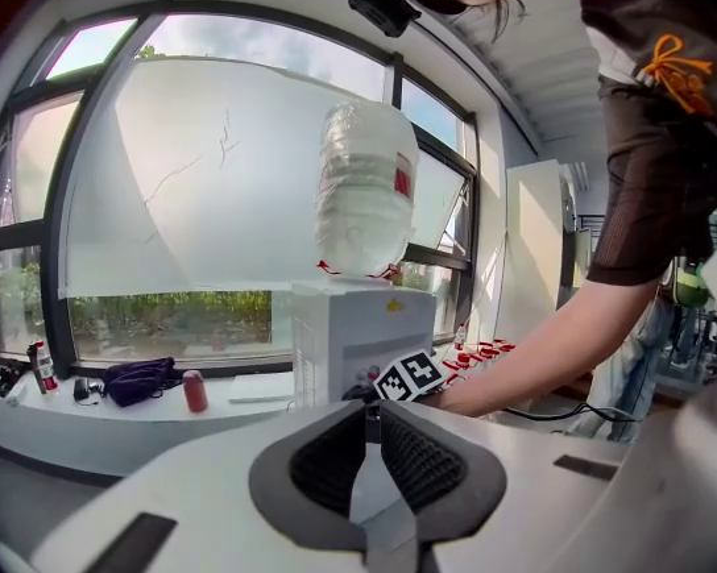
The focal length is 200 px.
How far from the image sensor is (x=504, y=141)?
1247mm

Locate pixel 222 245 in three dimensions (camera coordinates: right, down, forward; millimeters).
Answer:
(-605, -188, 799)

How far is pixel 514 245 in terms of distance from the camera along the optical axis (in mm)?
1221

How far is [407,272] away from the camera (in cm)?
140.1

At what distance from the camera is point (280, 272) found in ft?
3.027

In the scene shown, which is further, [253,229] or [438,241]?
[438,241]

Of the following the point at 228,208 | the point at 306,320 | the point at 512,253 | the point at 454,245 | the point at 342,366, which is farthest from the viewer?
the point at 454,245

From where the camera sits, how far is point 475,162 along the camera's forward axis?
4.751 ft

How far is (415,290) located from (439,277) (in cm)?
124.2

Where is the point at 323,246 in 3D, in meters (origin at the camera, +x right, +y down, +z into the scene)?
(-0.081, -0.092, 0.456)

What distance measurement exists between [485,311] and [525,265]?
47.0 cm

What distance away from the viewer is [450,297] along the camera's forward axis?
1.654m

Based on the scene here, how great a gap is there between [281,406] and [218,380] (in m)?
0.362

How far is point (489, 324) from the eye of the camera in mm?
1368

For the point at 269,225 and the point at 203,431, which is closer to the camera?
the point at 203,431

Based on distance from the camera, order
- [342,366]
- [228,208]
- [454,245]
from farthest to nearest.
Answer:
1. [454,245]
2. [228,208]
3. [342,366]

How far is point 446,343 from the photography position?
4.849 feet

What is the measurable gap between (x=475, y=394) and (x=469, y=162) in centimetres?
191.0

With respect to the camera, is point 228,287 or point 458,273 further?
point 458,273

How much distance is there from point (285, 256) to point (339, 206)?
23.47 inches

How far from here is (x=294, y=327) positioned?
1.780 feet

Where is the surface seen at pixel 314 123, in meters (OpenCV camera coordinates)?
(-0.246, -0.878, 0.912)

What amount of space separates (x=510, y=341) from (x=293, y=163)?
1790 mm
